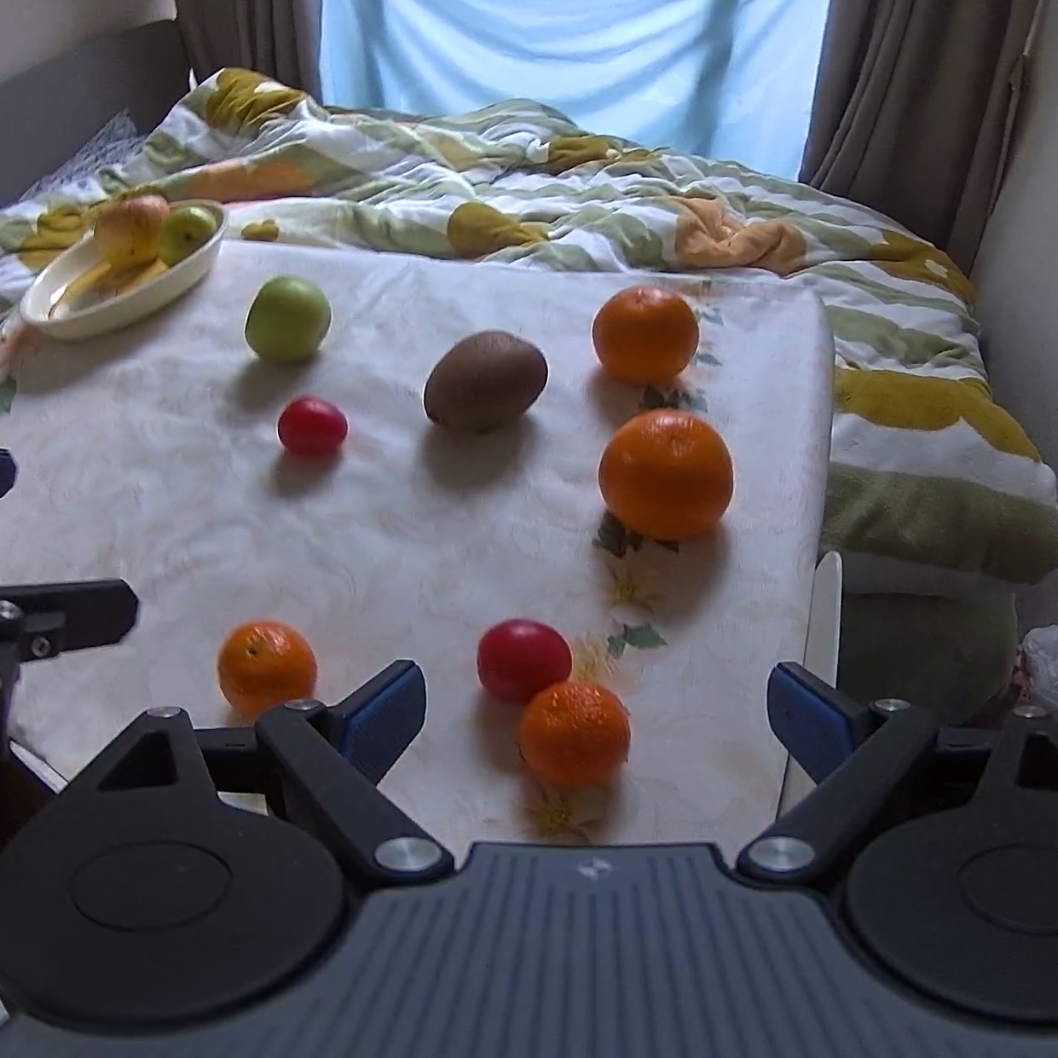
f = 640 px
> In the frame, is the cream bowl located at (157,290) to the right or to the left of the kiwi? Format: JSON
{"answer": "left"}
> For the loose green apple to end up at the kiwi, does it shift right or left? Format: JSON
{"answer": "right"}
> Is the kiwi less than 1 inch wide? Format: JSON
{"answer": false}
